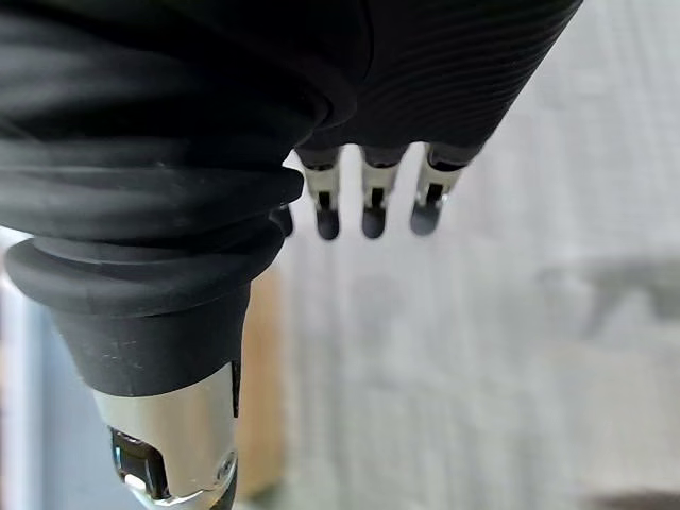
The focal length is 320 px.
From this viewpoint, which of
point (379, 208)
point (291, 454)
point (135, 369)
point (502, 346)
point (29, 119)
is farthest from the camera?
point (291, 454)

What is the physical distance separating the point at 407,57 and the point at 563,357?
52.6 cm

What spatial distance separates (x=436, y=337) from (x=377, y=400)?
0.551 ft

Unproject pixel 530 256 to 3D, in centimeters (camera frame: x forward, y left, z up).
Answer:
(47.6, -29.6, 1.7)

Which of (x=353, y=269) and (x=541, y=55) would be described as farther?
(x=353, y=269)

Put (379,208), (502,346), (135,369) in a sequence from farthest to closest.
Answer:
1. (502,346)
2. (379,208)
3. (135,369)

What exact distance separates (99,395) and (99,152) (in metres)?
0.048

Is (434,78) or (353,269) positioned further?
(353,269)

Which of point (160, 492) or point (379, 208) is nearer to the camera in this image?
point (160, 492)

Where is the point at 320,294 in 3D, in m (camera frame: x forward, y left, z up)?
(0.684, 0.025, -0.058)

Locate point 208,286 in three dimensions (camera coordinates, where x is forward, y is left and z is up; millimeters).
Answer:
(56, 21, -3)

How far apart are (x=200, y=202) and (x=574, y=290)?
0.538 m

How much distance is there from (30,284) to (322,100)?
59 millimetres

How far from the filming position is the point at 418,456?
553 millimetres

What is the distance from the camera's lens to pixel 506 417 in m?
0.483

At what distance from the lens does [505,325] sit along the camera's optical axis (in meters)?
0.490

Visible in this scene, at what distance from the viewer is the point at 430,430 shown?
1.775ft

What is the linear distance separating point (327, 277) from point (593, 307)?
0.437 meters

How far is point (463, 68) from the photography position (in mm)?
64

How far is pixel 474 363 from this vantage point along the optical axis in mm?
510

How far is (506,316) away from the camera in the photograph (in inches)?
19.28

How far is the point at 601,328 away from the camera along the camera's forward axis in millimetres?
429

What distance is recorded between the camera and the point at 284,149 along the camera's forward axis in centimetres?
6.0
